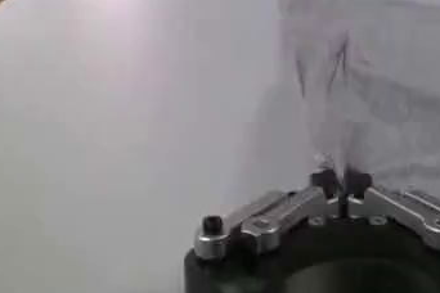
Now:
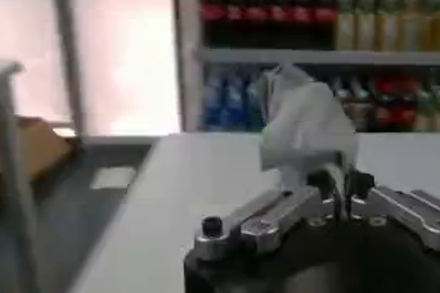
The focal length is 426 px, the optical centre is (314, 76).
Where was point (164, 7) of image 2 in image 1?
out of view
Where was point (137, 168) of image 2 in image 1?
hidden
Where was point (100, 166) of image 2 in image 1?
hidden
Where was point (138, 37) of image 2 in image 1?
out of view
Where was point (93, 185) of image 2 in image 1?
hidden
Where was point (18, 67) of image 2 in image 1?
out of view
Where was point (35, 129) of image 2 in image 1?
out of view
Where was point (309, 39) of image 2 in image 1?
out of view
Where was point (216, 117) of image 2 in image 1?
out of view
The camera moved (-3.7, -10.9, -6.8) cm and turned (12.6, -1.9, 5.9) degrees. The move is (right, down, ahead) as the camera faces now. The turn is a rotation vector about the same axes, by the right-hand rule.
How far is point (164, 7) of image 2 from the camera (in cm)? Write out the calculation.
Same point in image 1: out of view, so can't triangulate
Depth ~ 184.1 cm
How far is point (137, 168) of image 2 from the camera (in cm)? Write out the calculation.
Same point in image 1: hidden, so can't triangulate
Depth ~ 188.2 cm
